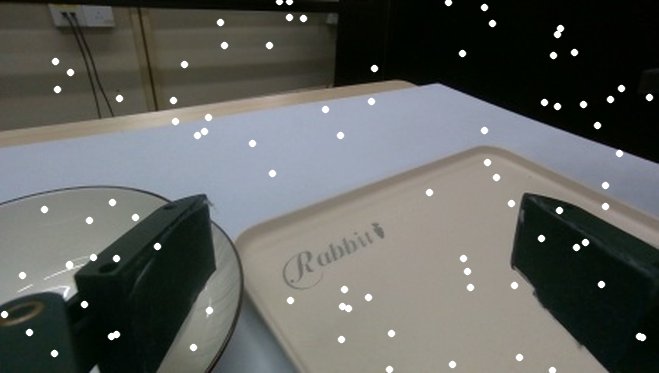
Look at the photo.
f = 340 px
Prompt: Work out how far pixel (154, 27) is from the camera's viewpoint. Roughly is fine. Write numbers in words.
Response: One hundred twenty-six centimetres.

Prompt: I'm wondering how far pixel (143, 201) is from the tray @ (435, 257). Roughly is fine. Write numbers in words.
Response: Twenty-one centimetres.

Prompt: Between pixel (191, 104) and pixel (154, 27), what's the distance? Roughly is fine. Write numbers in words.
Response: Thirty-three centimetres.

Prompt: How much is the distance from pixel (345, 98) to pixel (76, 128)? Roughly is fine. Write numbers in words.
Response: Thirty-nine centimetres.

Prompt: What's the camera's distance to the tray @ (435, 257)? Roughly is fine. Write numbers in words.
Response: Twenty-seven centimetres.

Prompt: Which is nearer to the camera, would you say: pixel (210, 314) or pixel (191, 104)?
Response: Pixel (210, 314).

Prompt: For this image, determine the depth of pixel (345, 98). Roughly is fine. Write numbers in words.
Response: Fifty-seven centimetres.

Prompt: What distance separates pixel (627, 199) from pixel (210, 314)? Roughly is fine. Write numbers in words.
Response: Forty-six centimetres.

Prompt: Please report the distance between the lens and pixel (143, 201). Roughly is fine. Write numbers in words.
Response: Nineteen centimetres.

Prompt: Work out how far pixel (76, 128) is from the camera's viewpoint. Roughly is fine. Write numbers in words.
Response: Forty-three centimetres.

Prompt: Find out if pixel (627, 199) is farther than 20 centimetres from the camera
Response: Yes.

